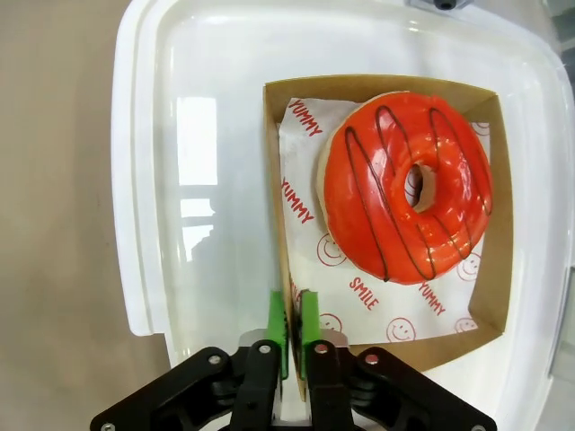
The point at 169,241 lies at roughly 145 mm from the camera.
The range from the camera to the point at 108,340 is 156 mm.
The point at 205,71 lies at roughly 144 mm from the camera.
